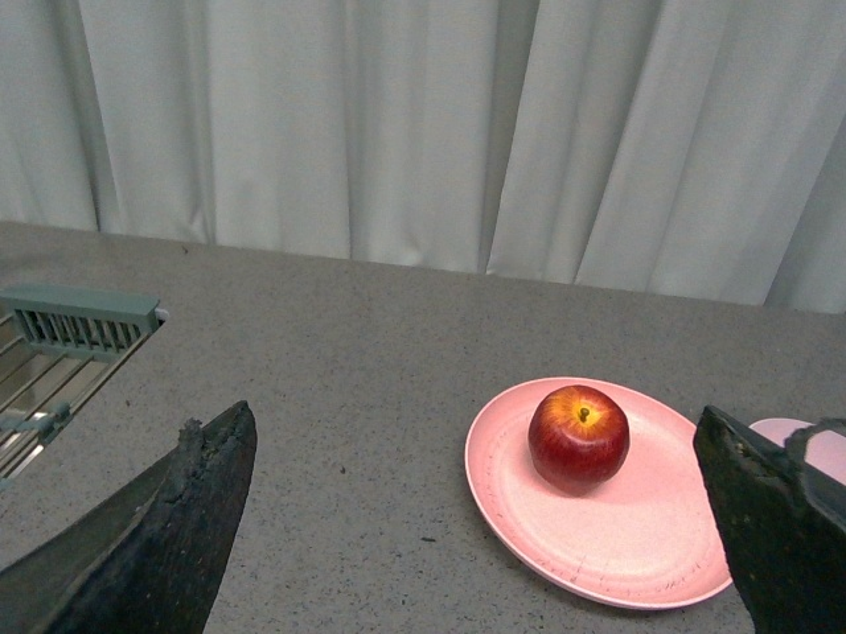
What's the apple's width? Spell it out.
Seven centimetres.

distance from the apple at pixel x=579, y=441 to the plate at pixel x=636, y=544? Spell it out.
Nine centimetres.

